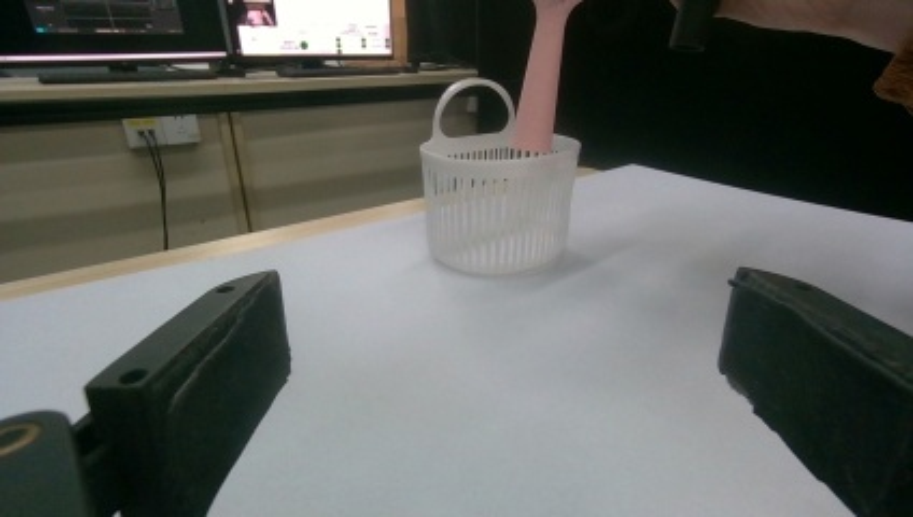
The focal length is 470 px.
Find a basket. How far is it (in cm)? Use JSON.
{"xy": [498, 188], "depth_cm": 33.3}
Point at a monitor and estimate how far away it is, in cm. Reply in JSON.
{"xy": [306, 33], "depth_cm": 167.2}
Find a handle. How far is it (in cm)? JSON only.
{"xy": [474, 80], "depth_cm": 38.4}
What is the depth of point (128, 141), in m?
1.18
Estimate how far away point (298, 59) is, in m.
1.68
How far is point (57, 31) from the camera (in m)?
1.32
